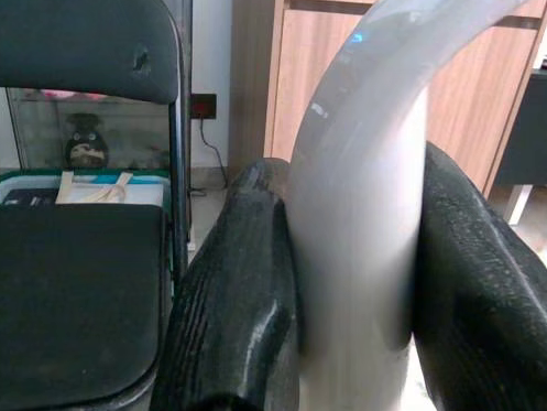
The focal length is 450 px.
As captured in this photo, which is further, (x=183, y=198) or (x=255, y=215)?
(x=183, y=198)

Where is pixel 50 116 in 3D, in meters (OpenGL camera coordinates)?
(-0.596, 0.238, -1.191)

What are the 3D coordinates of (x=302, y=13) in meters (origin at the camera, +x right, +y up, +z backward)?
(0.050, 0.338, -0.764)

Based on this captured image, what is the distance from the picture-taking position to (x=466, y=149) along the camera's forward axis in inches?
38.73

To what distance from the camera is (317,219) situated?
2.52 inches

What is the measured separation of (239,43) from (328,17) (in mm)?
388

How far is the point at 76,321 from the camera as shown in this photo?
0.490 metres

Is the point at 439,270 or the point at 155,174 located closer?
the point at 439,270

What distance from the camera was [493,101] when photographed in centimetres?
93.4

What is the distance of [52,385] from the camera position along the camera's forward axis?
1.380 feet

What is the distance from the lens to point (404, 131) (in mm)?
58

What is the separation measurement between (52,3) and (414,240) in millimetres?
634

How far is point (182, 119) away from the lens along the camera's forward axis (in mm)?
597

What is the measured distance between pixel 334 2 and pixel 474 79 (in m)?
0.354

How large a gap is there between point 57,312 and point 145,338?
0.350 feet

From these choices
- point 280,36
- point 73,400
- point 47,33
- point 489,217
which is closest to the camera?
point 489,217

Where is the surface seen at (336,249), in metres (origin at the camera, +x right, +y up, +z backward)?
(0.009, -0.006, -0.065)

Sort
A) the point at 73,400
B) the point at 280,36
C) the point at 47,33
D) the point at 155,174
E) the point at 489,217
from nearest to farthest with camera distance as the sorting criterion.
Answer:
the point at 489,217 < the point at 73,400 < the point at 47,33 < the point at 280,36 < the point at 155,174

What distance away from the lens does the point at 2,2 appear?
548mm

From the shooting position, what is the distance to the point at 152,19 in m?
0.579

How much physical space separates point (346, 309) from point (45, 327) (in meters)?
0.493

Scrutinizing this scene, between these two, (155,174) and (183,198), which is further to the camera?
(155,174)

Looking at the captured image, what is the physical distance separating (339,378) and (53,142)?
1.320 metres
